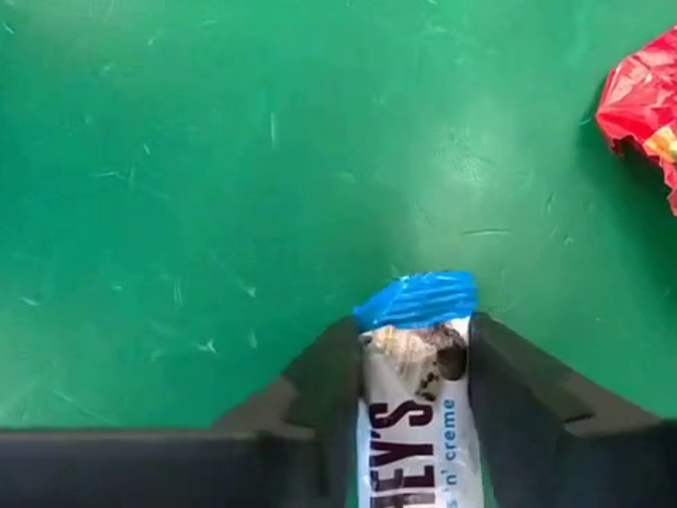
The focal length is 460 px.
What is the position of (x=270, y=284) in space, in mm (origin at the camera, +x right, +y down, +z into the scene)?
(-16, 7, 108)

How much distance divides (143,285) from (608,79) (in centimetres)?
11.9

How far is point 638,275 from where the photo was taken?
0.340 ft

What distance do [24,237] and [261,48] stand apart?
2.81 inches

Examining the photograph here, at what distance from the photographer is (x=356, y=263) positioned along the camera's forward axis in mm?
107

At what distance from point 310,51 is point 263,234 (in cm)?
4.6

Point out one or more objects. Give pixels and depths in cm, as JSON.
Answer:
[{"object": "white-and-blue bar", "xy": [415, 388], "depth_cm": 8.8}]

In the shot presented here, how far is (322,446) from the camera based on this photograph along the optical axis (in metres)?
0.061

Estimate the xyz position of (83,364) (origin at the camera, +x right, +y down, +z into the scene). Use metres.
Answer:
(-0.058, 0.025, 0.108)

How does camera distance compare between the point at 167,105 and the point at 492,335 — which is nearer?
the point at 492,335

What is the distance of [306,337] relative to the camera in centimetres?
10.6

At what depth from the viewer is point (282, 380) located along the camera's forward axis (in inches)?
2.84

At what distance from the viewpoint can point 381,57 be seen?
0.111 meters

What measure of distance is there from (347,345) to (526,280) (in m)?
0.047

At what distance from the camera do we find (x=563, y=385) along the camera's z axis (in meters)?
0.067

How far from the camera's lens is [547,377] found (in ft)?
0.229

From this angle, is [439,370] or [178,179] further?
[178,179]
